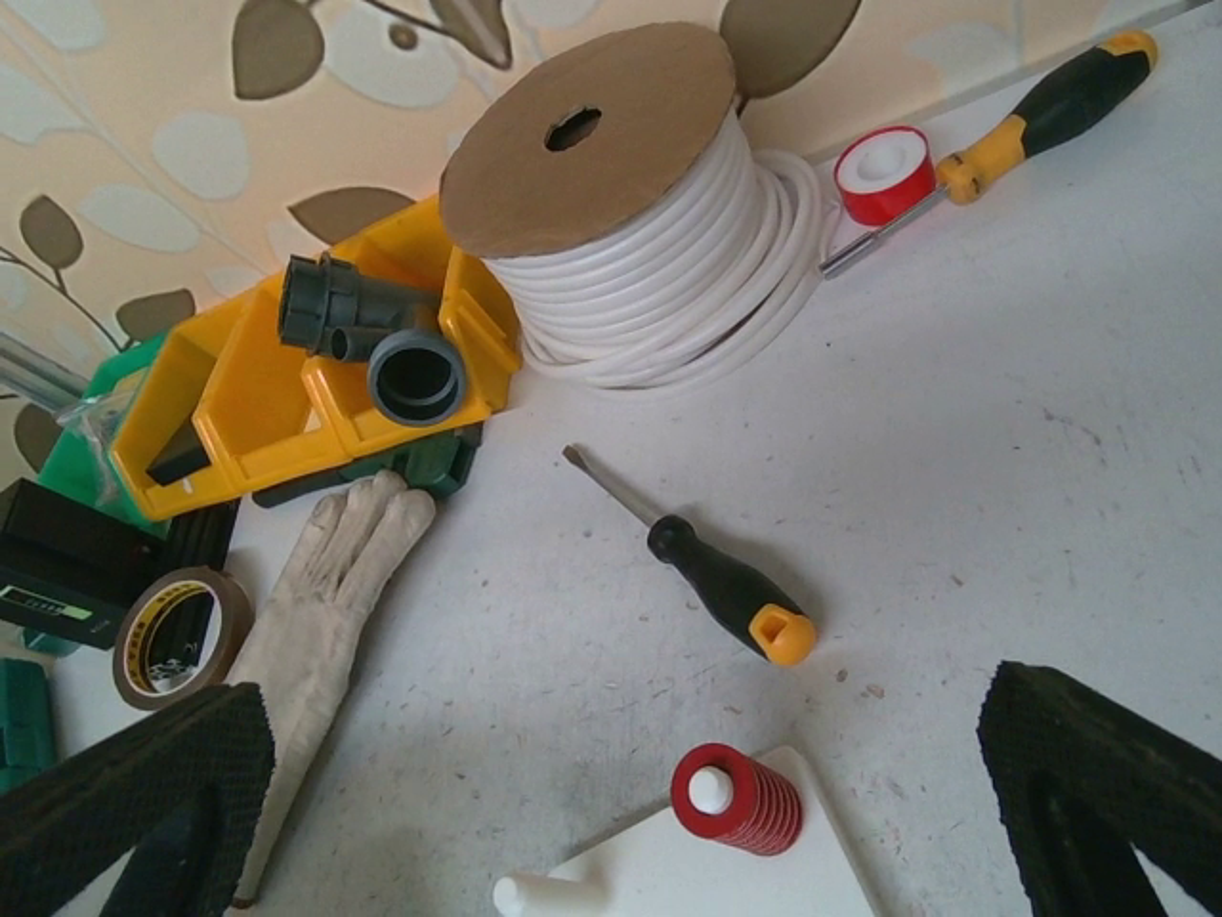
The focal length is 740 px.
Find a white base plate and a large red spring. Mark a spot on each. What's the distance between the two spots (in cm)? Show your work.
White base plate: at (655, 870), depth ≈ 28.5 cm
Large red spring: at (732, 801), depth ≈ 23.5 cm
Offset across the image ≈ 5.4 cm
Depth offset = 28.5 - 23.5 = 5.0 cm
Total distance = √(offset across the image² + depth offset²) = √(5.4² + 5.0²) = 7.4 cm
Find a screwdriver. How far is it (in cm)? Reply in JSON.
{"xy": [739, 597], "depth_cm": 31.4}
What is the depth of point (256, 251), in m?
0.588
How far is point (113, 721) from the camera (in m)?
0.545
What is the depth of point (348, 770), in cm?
40.9
